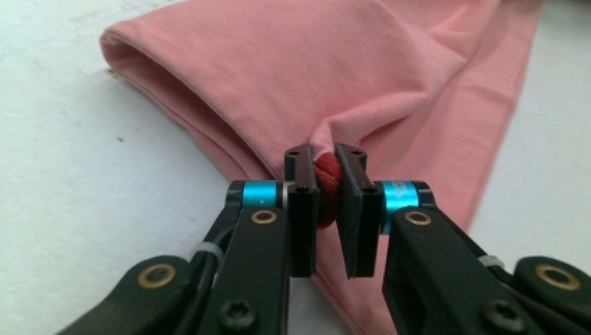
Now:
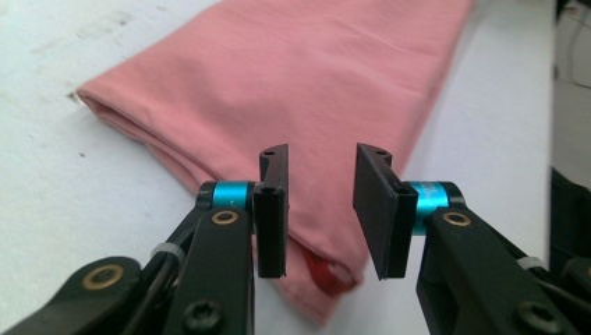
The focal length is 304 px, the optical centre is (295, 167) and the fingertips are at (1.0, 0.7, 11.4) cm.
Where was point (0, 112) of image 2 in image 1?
[33, 81]
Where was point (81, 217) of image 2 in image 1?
[115, 213]
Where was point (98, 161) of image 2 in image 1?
[138, 148]
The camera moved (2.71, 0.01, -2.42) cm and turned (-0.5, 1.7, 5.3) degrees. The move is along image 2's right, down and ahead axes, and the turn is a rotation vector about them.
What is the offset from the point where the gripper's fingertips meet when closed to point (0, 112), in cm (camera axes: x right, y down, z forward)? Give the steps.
Same point in image 1: (33, 81)
Lens distortion: small
With the camera's turn undone = (33, 81) rotated by (0.5, -1.7, -5.3) degrees = (9, 102)
Disparity in y = 102 - 112 = -10 px
Pixels from centre = 102 - 167 = -65 px
Depth = (focal length · move down - pixels from centre · move ahead) / disparity = (304 · 0.01 - (-65) · (-2.42)) / (-10) = (3.04 - 157.3) / (-10) = -154.26 / (-10) = 15.4 cm
Right of the camera ≈ -15.1 cm
Down from the camera ≈ -2.8 cm
From the fingertips = (right, down, depth) - fingertips = (-15.1, -2.8, 15.4) - (1.0, 0.7, 11.4) = (-16.1, -3.5, 4.0) cm
Between the fingers? no
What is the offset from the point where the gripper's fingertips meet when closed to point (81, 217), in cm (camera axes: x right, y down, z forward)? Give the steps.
Same point in image 1: (115, 213)
Lens distortion: small
With the camera's turn undone = (115, 213) rotated by (0.5, -1.7, -5.3) degrees = (108, 228)
Disparity in x = 108 - 81 = 27 px
Pixels from centre = 108 - 295 = -187 px
Depth = (focal length · move right - pixels from centre · move ahead) / disparity = (304 · 2.71 - (-187) · (-2.42)) / 27 = (823.84 - 452.54) / 27 = 371.3 / 27 = 13.8 cm
Right of the camera ≈ -9.9 cm
Down from the camera ≈ 2.3 cm
From the fingertips = (right, down, depth) - fingertips = (-9.9, 2.3, 13.8) - (1.0, 0.7, 11.4) = (-10.9, 1.6, 2.4) cm
Between the fingers? no
